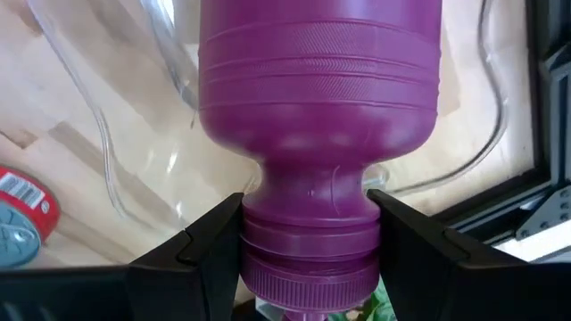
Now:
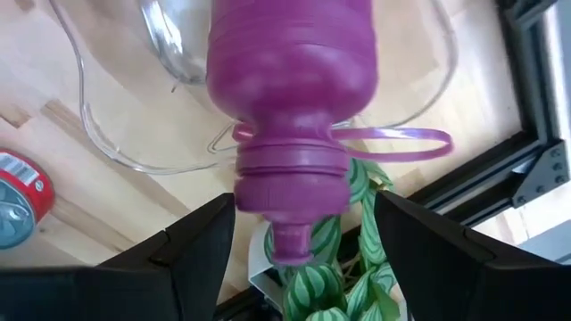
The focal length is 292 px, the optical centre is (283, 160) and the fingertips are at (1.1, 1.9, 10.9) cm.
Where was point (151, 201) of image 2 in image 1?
[160, 220]
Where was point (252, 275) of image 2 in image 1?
[259, 304]
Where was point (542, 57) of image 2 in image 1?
[568, 108]
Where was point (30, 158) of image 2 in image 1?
[36, 177]
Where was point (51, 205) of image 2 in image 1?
[56, 224]
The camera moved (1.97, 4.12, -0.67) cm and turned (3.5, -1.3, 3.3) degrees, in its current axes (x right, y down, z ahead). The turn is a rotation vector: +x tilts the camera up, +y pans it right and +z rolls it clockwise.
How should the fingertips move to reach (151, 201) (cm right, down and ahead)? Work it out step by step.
Match in image 1: (160, 220)
Lens distortion: small
With the camera's turn undone = (160, 220) rotated by (-3.5, 1.3, -3.3) degrees = (170, 245)
Parallax in y = 245 − 201 = 44 px
Pixels from centre = 245 − 160 = 85 px
Depth = (focal length × move down − pixels from centre × move ahead) / parallax = (292 × 4.12 − 85 × (-0.67)) / 44 = (1203.04 − (-56.95)) / 44 = 1259.99 / 44 = 28.6 cm
Right of the camera = (x − centre x) × depth / focal length = (151 − 283) × 28.6 / 292 = -12.9 cm
Down from the camera = (y − centre y) × depth / focal length = (201 − 160) × 28.6 / 292 = 4.0 cm
Offset = (right, down, depth) − fingertips = (-12.9, 4.0, 28.6) − (1.1, 1.9, 10.9) = (-14.0, 2.1, 17.7) cm
Between the fingers? no
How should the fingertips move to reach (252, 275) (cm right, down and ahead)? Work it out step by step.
Match in image 1: (259, 304)
Lens distortion: small
With the camera's turn undone = (259, 304) rotated by (-3.5, 1.3, -3.3) degrees = (274, 328)
Parallax in y = 328 − 275 = 53 px
Pixels from centre = 328 − 160 = 168 px
Depth = (focal length × move down − pixels from centre × move ahead) / parallax = (292 × 4.12 − 168 × (-0.67)) / 53 = (1203.04 − (-112.56)) / 53 = 1315.6 / 53 = 24.8 cm
Right of the camera = (x − centre x) × depth / focal length = (252 − 283) × 24.8 / 292 = -2.6 cm
Down from the camera = (y − centre y) × depth / focal length = (275 − 160) × 24.8 / 292 = 9.8 cm
Offset = (right, down, depth) − fingertips = (-2.6, 9.8, 24.8) − (1.1, 1.9, 10.9) = (-3.7, 7.9, 13.9) cm
Between the fingers? no
